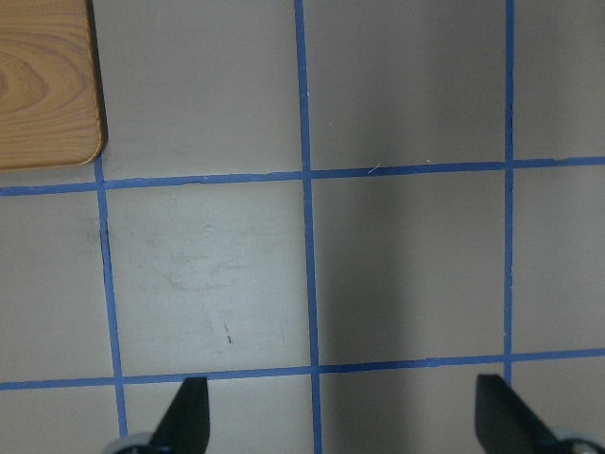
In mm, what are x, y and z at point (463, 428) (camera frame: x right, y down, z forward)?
(199, 257, 554)

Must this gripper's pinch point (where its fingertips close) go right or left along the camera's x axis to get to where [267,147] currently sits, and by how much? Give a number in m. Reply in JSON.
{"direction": "left", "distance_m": 0.058}

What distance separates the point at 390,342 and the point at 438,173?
0.701ft

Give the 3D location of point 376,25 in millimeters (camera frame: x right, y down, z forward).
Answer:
(80, -230, 499)

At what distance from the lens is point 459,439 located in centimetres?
55.5

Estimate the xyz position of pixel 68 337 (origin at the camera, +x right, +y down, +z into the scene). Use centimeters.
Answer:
(-28.8, 13.4, 52.8)

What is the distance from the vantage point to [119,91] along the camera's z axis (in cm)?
50.0

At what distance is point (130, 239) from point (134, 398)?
198mm

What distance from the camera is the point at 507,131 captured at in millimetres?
516

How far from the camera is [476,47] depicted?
19.86 inches

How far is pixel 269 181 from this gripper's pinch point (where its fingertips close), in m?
0.375

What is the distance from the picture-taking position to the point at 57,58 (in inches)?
19.37

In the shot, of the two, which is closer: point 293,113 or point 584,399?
point 293,113

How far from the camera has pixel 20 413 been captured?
537 mm

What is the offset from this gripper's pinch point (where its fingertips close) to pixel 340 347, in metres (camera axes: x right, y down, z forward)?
(0.030, 0.091, 0.378)

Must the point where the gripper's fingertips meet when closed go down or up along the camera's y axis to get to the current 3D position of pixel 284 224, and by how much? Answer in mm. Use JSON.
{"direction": "up", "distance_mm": 60}

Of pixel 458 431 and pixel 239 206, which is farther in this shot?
pixel 458 431

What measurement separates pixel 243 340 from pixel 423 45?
1.335ft

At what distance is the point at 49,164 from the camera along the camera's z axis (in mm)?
502

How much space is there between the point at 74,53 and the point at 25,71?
0.059 meters

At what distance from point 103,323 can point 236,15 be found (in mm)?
395

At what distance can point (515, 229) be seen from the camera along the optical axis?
1.732ft

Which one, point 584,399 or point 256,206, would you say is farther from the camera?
point 584,399

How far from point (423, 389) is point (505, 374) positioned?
10.4 cm

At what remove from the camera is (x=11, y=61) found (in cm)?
49.1
